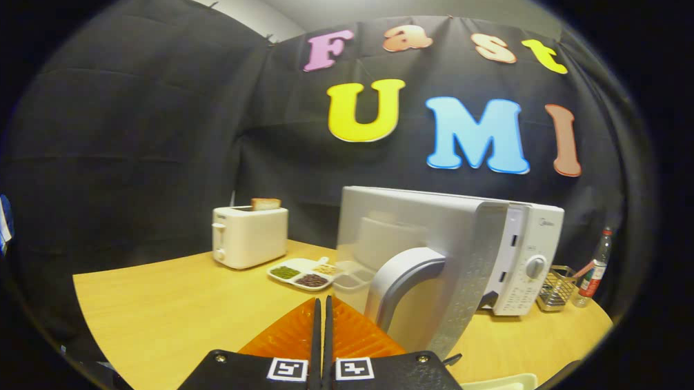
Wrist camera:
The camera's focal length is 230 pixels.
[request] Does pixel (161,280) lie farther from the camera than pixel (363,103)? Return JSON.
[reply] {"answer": false}
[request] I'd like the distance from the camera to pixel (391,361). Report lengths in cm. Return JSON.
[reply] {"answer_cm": 6.0}
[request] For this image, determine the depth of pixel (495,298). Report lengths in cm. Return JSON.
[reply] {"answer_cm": 30.7}
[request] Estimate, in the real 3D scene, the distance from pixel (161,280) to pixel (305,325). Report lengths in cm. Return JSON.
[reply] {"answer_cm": 46.1}
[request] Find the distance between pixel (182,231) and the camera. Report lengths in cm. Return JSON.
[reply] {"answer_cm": 73.8}
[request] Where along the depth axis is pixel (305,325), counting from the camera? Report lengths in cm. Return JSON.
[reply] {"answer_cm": 9.5}
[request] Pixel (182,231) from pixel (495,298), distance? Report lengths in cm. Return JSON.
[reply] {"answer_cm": 104.8}
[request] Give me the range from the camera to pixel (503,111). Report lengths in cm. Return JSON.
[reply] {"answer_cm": 57.3}
